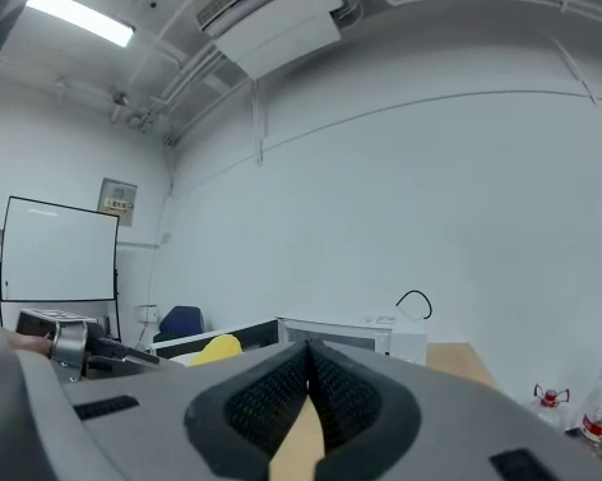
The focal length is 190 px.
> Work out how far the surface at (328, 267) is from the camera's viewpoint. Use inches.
About 41.4 inches.
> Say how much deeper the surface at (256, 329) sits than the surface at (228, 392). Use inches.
About 16.7 inches.
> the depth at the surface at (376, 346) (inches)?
About 15.7 inches.
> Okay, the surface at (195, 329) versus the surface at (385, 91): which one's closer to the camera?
The surface at (385, 91).
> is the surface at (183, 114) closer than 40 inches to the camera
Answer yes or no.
No.
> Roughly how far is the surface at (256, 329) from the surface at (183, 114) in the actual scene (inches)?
About 110.4 inches.
